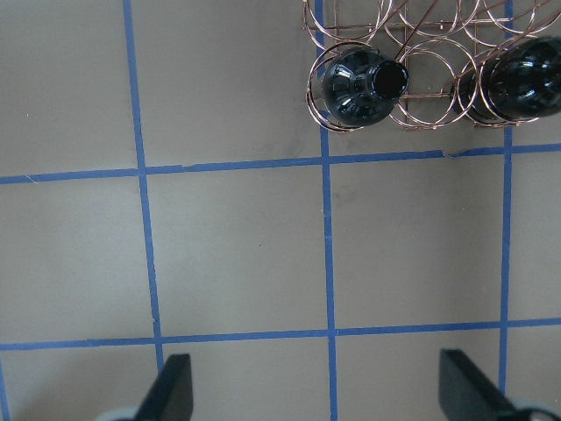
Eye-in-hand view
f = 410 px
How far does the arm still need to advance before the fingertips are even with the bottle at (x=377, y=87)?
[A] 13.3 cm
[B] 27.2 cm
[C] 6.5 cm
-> A
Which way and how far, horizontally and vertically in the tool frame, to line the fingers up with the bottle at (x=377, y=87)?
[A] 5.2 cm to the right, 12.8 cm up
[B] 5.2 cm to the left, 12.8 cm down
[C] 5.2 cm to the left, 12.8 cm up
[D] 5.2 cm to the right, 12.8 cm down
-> A
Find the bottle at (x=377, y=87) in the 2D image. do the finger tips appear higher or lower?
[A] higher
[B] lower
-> B
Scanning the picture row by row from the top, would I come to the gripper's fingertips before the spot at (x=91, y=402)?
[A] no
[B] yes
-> B
